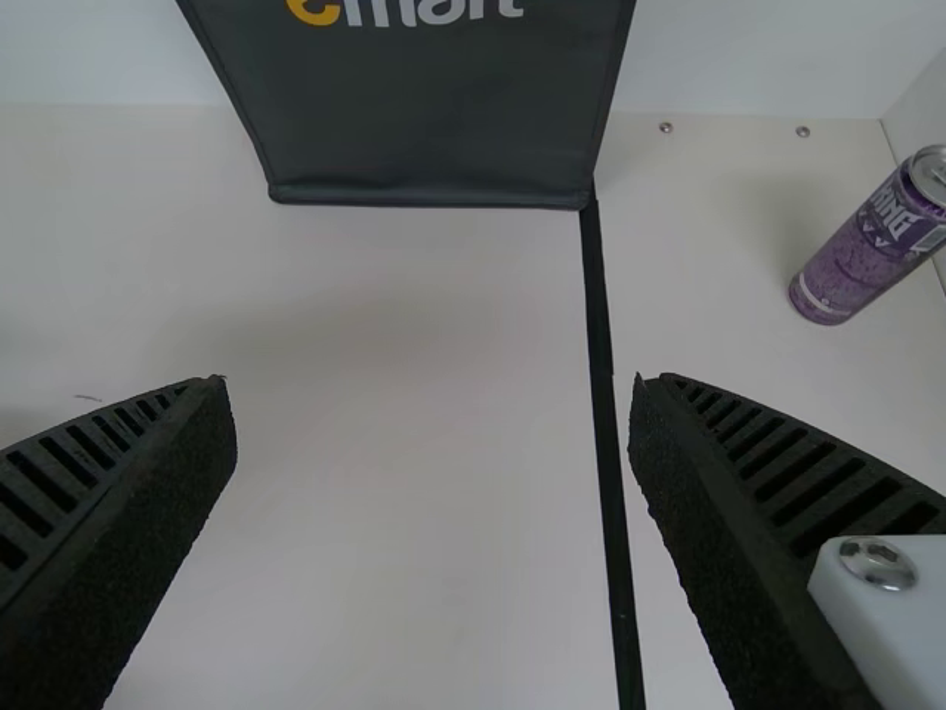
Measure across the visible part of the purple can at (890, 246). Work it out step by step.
Actual span ≈ 5.8 cm
Edge pixels: (854, 211), (914, 268)
Span in pixels = √((914 - 854)² + (268 - 211)²) = 83 px
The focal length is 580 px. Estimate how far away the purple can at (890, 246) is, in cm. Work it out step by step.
Distance from the camera = focal length × actual span / span in pixels = 580 × 5.8 / 83 = 40.5 cm
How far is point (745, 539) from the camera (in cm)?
7.2
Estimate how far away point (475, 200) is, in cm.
52.9
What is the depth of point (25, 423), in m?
0.446
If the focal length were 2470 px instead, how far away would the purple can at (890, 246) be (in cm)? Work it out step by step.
Distance from the camera = focal length × actual span / span in pixels = 2470 × 5.8 / 83 = 172.6 cm
